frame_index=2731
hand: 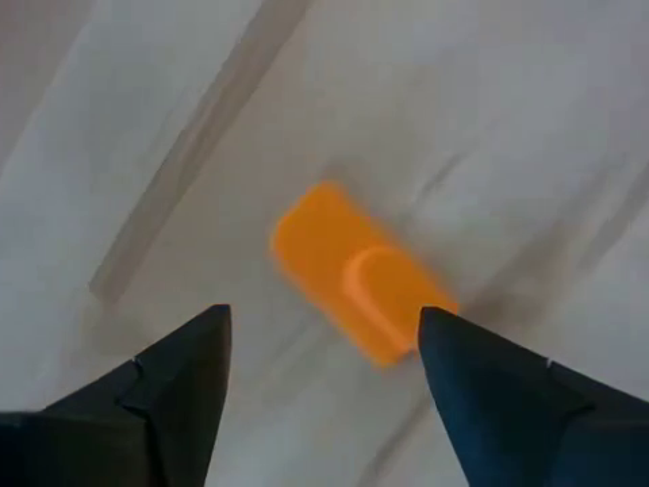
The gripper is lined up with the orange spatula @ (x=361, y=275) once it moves 0.5 inches to the right and 0.0 inches up.
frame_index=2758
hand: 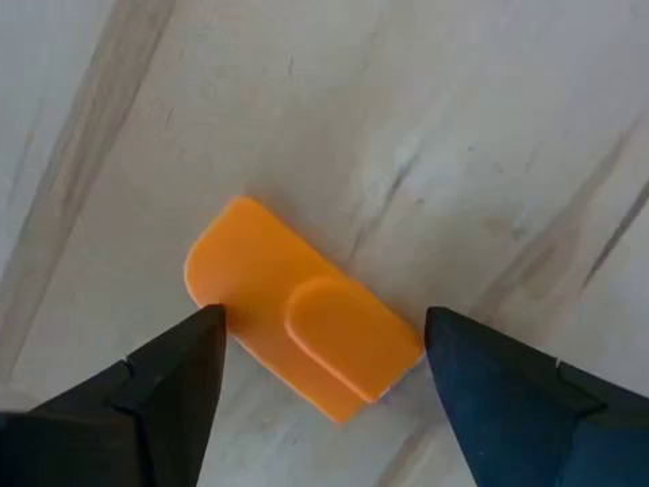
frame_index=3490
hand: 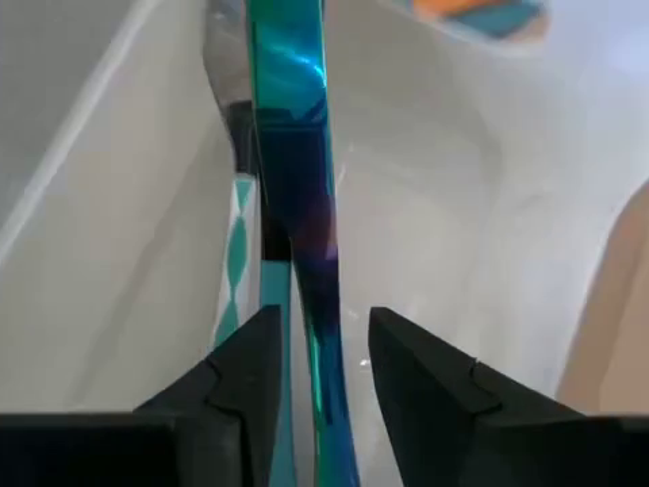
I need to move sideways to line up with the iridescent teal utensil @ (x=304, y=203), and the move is 0.2 inches to the left.
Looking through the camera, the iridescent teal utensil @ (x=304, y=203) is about 4.6 inches away.
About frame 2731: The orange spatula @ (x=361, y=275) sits 5.3 inches from the camera.
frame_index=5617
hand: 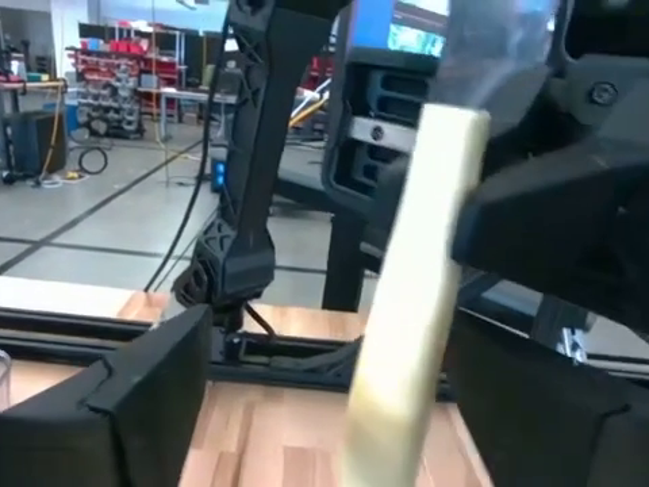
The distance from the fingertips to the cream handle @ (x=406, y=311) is 1.1 inches.
